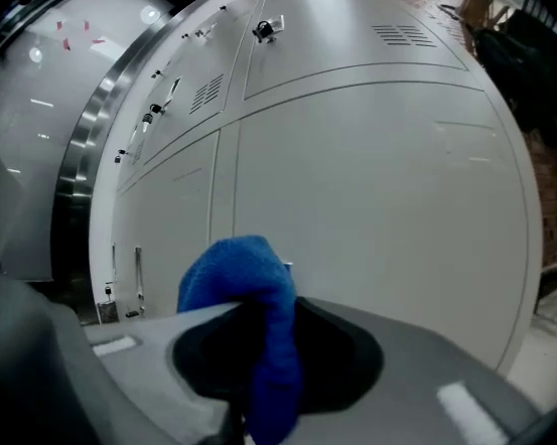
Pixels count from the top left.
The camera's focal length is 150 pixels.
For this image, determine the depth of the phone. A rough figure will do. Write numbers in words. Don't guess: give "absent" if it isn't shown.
absent
How far away does the surface at (363,130) sit from the point where this was shot? A rough figure will do. Write numbers in words.
Nine centimetres
depth of the surface at (284,172)
A rough figure will do. Write numbers in words.
Twelve centimetres
What's the camera's distance to the pale door at (379,187)? A rough figure will do. Write numbers in words. Don't guess: give "absent" if it isn't shown.
Nine centimetres
